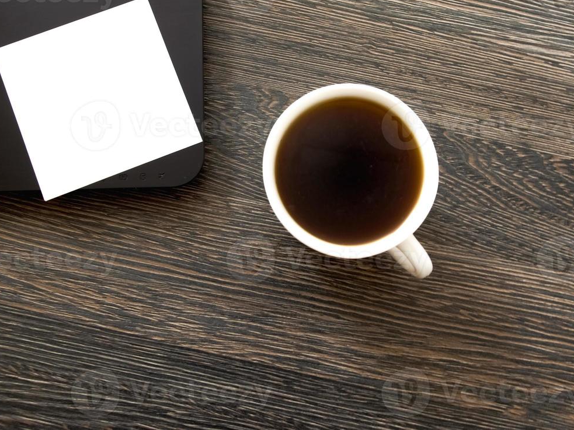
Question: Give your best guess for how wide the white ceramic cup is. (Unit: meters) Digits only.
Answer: 0.082

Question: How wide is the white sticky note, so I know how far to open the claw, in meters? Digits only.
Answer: 0.084

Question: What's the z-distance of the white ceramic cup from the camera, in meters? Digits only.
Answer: 0.332

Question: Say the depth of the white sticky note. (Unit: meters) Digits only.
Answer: 0.361

